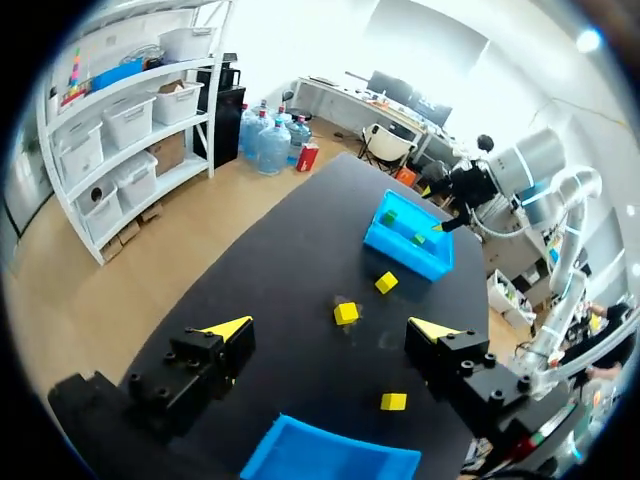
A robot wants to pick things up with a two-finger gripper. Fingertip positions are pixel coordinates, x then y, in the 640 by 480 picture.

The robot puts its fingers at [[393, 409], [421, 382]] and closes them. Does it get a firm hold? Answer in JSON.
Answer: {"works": false, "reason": "finger_hits_object"}

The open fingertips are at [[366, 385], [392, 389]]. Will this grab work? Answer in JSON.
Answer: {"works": false, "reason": "finger_hits_object"}

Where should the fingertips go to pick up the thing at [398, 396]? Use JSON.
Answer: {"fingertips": [[372, 414], [404, 387]]}

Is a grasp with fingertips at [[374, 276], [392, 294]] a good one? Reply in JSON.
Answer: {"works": true}

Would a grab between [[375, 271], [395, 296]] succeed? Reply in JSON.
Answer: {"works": true}

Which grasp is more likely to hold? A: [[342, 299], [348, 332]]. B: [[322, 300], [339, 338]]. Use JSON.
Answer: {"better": "A", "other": "slips"}

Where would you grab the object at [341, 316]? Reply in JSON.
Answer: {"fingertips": [[336, 297], [350, 334]]}

